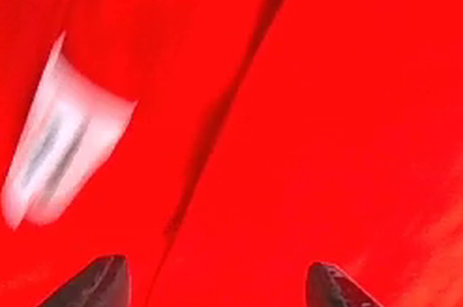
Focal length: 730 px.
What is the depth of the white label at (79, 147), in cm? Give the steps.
True size ≈ 1.6 cm
Opposite edges: (26, 127), (108, 158)
Size in the image = √((108 − 26)² + (158 − 127)²) = 88 px
Distance = focal length × true size ÷ size in the image = 730 × 1.6 ÷ 88 = 13.3 cm
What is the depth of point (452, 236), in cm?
19.9
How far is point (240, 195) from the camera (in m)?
0.176
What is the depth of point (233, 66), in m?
0.163
